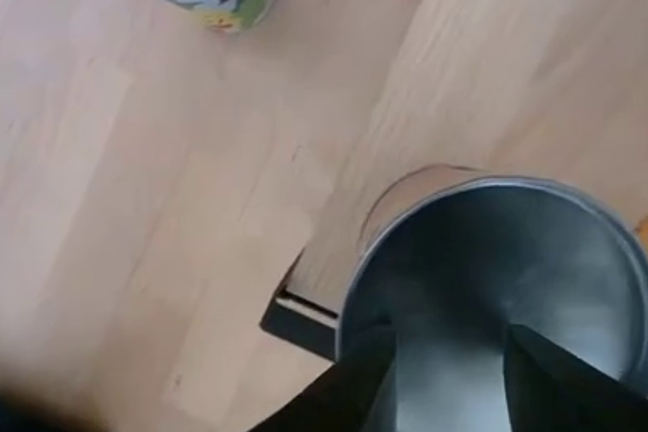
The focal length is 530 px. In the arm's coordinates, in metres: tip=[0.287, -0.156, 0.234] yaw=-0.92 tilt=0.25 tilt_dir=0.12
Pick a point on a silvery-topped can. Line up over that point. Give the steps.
Silvery-topped can: pixel (501, 280)
Spot straight below the gripper: (437, 329)
Offset right in the image ≈ 0.015 m
Offset up in the image ≈ 0.011 m
Image right, in the arm's axes = (cos(yaw), sin(yaw)) = (cos(-0.92), sin(-0.92)) = (0.606, -0.796)
Image up, in the arm's axes = (-sin(yaw), cos(yaw)) = (0.796, 0.606)
Move = offset right × image right + offset up × image up = 0.015 × (0.606, -0.796) + 0.011 × (0.796, 0.606) = (0.018, -0.005) m
New position = tip + move = (0.287, -0.156) + (0.018, -0.005) = (0.305, -0.161) m
Length of the move = √(0.018² + (-0.005)²) = 0.019 m
Lined up before the move (within 0.02 m)? 0.019 < 0.02, so yes
